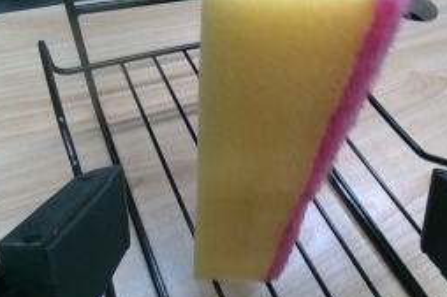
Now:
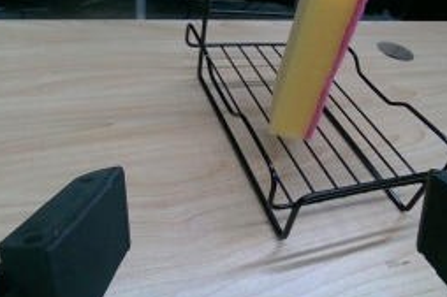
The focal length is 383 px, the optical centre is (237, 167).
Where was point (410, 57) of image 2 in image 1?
[434, 13]
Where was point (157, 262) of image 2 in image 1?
out of view
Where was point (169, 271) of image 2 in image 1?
out of view
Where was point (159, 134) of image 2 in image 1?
hidden
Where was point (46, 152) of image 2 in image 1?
out of view
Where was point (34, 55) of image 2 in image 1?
out of view
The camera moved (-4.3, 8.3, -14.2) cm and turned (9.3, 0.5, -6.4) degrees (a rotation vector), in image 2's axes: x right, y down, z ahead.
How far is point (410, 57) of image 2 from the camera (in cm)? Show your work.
Same point in image 1: (434, 13)
Lens distortion: small
Without the rotation = (434, 13) rotated by (-9.3, -0.5, 6.4) degrees = (433, 103)
Parallax in y = 103 - 57 = 46 px
Pixels from centre = 103 - 167 = -64 px
Depth = (focal length · move down - pixels from centre · move ahead) / parallax = (383 · 8.3 - (-64) · (-14.2)) / 46 = (3178.9 - 908.8) / 46 = 2270.1 / 46 = 49.4 cm
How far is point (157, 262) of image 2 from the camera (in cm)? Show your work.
Same point in image 1: out of view, so can't triangulate
Estimated depth ≈ 22.4 cm
